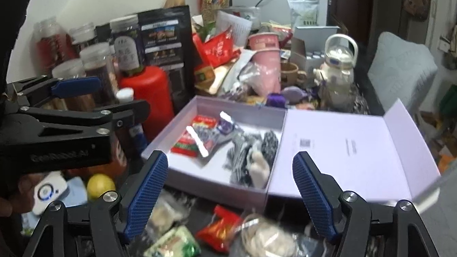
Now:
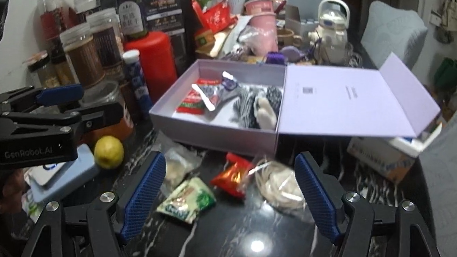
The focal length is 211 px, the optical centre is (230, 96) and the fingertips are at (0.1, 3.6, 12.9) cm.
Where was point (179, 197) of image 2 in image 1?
[165, 245]
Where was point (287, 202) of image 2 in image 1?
out of view
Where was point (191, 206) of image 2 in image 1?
[176, 255]
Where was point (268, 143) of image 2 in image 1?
[257, 200]
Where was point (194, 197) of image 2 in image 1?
[180, 246]
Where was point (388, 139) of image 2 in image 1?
[383, 202]
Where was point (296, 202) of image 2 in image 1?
out of view
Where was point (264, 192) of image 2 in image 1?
[249, 248]
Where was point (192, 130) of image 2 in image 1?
[184, 176]
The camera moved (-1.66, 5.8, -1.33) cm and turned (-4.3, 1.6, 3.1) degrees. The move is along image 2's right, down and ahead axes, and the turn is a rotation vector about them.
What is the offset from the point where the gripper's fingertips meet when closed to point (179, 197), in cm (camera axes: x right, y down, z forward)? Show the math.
Match in image 1: (165, 245)
Lens distortion: too large to triangulate
Depth by eye: about 25.6 cm
Right of the camera: about -6.9 cm
Down from the camera: about 13.7 cm
From the fingertips = (right, down, depth) - fingertips = (-6.9, 13.7, 25.6) - (0.1, 3.6, 12.9) = (-7.0, 10.1, 12.7) cm
Between the fingers? no
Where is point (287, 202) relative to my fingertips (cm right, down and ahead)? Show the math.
Match in image 1: out of view, so can't triangulate
Depth by eye: about 23.9 cm
Right of the camera: about 7.2 cm
Down from the camera: about 13.6 cm
From the fingertips = (right, down, depth) - fingertips = (7.2, 13.6, 23.9) - (0.1, 3.6, 12.9) = (7.1, 10.0, 11.0) cm
Between the fingers? no
